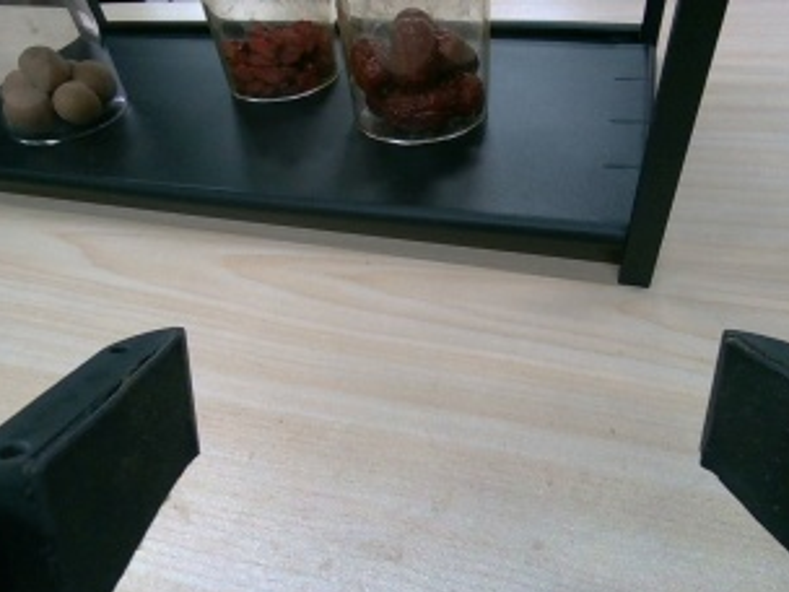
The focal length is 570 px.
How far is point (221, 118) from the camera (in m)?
0.298
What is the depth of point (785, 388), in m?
0.078
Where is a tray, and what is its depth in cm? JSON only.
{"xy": [528, 188], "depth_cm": 22.3}
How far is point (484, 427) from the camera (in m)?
0.156
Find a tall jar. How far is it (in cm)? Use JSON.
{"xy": [413, 40], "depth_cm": 22.5}
